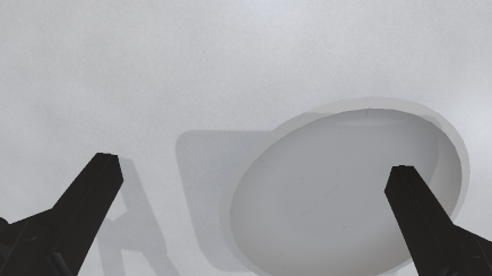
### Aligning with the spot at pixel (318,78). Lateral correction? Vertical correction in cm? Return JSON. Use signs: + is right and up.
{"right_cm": 1.7, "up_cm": 2.6}

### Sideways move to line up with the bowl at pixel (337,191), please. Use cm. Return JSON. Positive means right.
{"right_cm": 2.5}

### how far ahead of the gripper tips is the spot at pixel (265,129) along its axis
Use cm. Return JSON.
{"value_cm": 0.7}

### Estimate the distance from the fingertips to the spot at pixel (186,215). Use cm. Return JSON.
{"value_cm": 3.4}

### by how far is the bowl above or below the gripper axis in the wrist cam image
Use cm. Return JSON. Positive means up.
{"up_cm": -1.0}

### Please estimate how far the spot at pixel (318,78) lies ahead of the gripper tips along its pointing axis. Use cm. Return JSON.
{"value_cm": 0.8}

